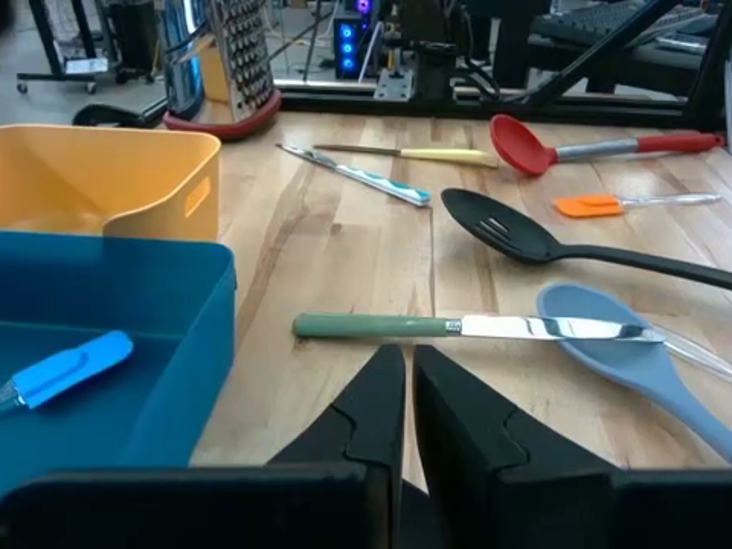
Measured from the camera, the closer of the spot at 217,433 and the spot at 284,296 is the spot at 217,433.
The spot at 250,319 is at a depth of 30.7 centimeters.
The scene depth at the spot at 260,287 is 33.7 centimeters.
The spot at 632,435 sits 23.8 centimeters from the camera.
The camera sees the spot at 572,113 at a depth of 65.2 centimeters.
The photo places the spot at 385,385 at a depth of 8.3 centimeters.
